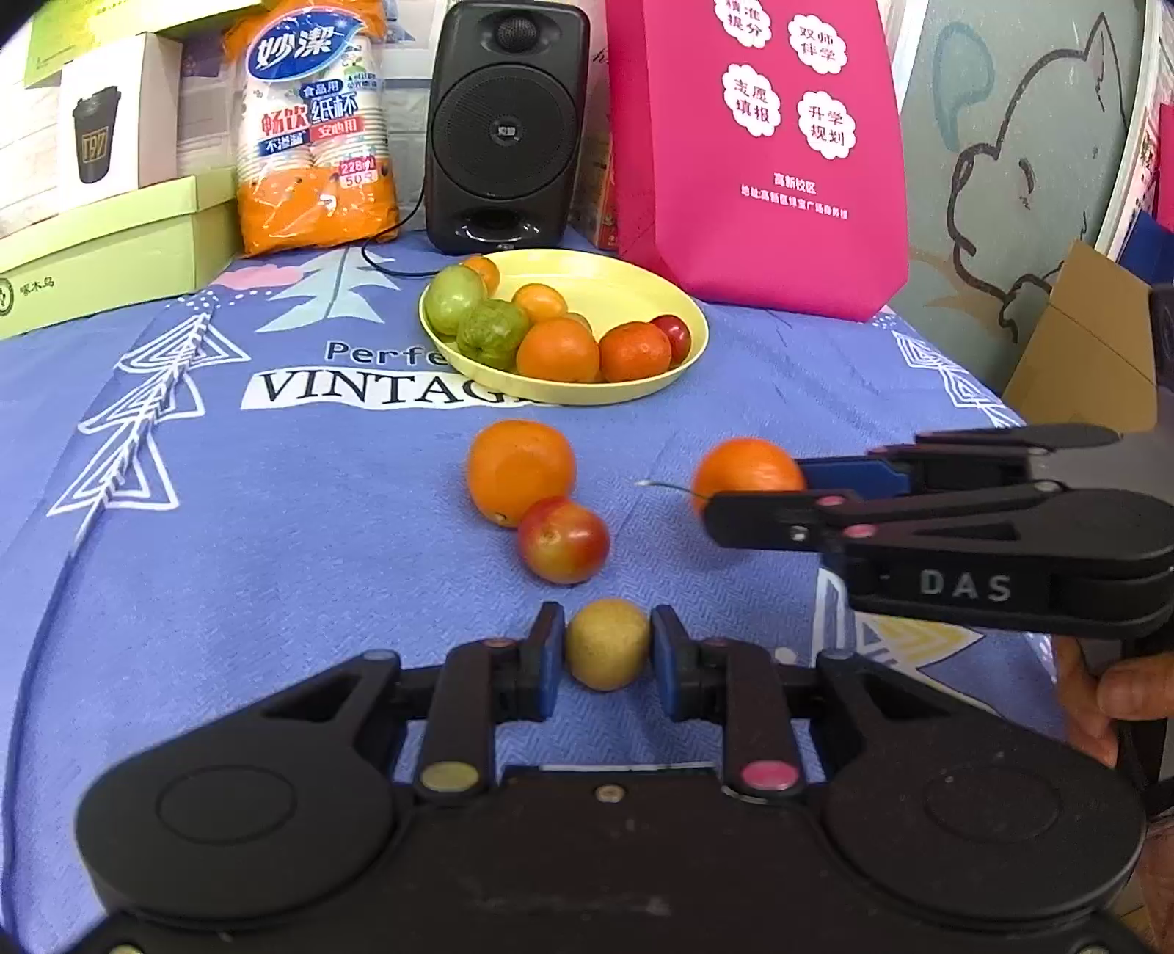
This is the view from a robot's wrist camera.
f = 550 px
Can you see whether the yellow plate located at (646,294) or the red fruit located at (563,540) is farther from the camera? The yellow plate sits farther back.
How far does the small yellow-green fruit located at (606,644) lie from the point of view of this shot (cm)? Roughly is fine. 14 cm.
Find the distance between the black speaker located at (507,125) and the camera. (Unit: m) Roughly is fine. It's 0.36 m away.
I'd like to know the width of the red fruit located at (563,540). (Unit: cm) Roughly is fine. Something like 3 cm.
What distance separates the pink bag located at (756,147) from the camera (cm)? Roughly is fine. Somewhere near 39 cm.
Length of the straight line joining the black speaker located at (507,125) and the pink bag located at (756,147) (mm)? Around 210 mm.
